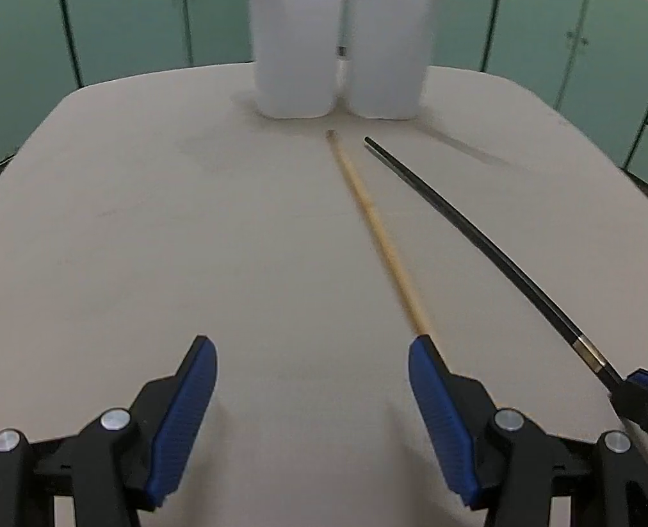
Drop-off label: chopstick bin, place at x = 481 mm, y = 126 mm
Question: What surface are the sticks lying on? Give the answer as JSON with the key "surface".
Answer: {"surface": "off-white table"}

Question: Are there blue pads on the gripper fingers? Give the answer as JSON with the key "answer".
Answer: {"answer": "yes"}

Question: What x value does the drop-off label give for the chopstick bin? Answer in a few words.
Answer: 481 mm

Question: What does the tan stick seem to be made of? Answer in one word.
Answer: Wood

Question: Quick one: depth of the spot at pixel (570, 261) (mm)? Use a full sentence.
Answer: Along the camera's viewing axis, the spot at pixel (570, 261) is 208 millimeters out.

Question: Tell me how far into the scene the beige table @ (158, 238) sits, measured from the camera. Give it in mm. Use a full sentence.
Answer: The beige table @ (158, 238) has a depth from the camera of 209 millimeters.

